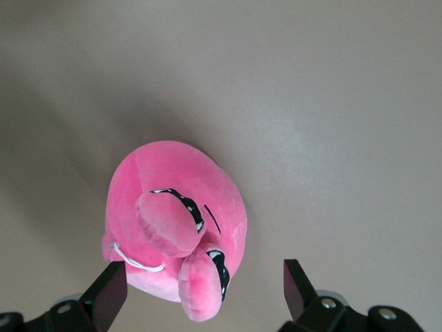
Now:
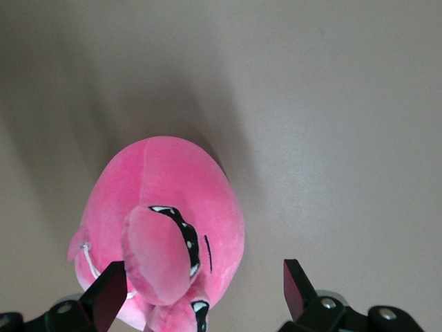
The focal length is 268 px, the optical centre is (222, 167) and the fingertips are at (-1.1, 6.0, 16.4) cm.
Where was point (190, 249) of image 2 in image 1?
[191, 211]
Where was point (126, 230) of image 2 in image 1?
[139, 212]
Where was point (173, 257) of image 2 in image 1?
[178, 216]
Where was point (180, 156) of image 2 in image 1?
[165, 152]
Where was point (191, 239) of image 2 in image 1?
[190, 205]
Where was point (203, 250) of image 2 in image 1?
[206, 216]
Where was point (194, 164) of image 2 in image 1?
[178, 154]
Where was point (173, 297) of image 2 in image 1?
[189, 246]
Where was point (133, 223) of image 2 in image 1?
[142, 205]
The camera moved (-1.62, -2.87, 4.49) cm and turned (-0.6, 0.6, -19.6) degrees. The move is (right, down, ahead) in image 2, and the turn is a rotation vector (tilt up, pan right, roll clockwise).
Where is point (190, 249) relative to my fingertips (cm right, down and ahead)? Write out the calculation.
Match in image 1: (191, 211)
Lens distortion: small
Corrected for the turn = (191, 211) rotated by (0.6, -0.6, 19.6) degrees = (176, 195)
Disparity in y = 195 - 249 = -54 px
Pixels from centre = 195 - 167 = 28 px
Depth = (focal length · move down - pixels from centre · move ahead) / disparity = (268 · (-2.87) - 28 · 4.49) / (-54) = (-769.16 - 125.72) / (-54) = -894.88 / (-54) = 16.6 cm
Right of the camera = (x - centre x) · depth / focal length = (190 - 222) · 16.6 / 268 = -2.0 cm
Down from the camera = (y - centre y) · depth / focal length = (249 - 167) · 16.6 / 268 = 5.1 cm
Offset = (right, down, depth) - fingertips = (-2.0, 5.1, 16.6) - (-1.1, 6.0, 16.4) = (-0.9, -0.9, 0.2) cm
Between the fingers? yes
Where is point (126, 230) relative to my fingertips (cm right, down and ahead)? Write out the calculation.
Match in image 1: (139, 212)
Lens distortion: small
Corrected for the turn = (139, 212) rotated by (0.6, -0.6, 19.6) degrees = (126, 178)
Disparity in y = 178 - 230 = -52 px
Pixels from centre = 178 - 167 = 11 px
Depth = (focal length · move down - pixels from centre · move ahead) / disparity = (268 · (-2.87) - 11 · 4.49) / (-52) = (-769.16 - 49.39) / (-52) = -818.55 / (-52) = 15.7 cm
Right of the camera = (x - centre x) · depth / focal length = (126 - 222) · 15.7 / 268 = -5.6 cm
Down from the camera = (y - centre y) · depth / focal length = (230 - 167) · 15.7 / 268 = 3.7 cm
Offset = (right, down, depth) - fingertips = (-5.6, 3.7, 15.7) - (-1.1, 6.0, 16.4) = (-4.5, -2.3, -0.7) cm
Between the fingers? no
